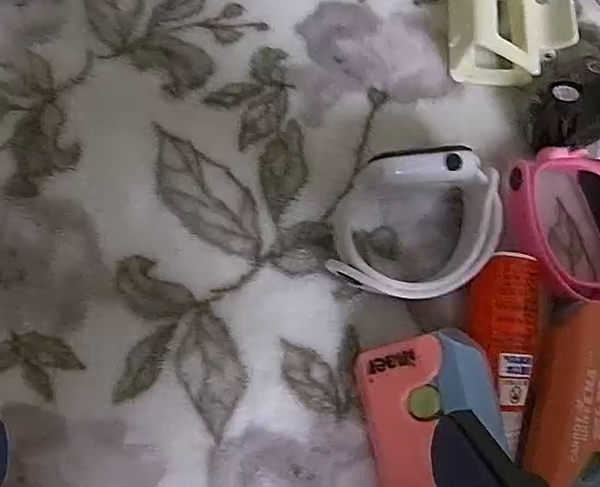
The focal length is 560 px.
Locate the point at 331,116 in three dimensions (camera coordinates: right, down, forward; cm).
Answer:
(1.2, -4.6, 19.8)

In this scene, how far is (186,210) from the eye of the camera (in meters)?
0.184

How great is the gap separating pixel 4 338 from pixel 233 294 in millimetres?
81

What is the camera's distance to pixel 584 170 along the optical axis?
0.623ft

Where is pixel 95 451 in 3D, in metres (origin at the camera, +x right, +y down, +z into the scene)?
(-0.066, 0.068, 0.163)

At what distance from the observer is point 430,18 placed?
21.2 centimetres

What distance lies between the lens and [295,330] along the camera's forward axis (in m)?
0.179

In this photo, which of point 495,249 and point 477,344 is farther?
point 495,249

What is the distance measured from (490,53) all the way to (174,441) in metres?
0.181

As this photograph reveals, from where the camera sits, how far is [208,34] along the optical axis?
0.656 ft

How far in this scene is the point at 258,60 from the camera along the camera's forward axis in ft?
0.655

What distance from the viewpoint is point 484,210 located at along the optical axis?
0.175 meters

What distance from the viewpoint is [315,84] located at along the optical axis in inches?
7.88

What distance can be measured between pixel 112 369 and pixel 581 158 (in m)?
0.181

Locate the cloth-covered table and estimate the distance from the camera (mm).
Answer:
[39, 185], 180 mm

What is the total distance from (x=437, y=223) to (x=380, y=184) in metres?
0.038

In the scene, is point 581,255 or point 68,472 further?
point 581,255
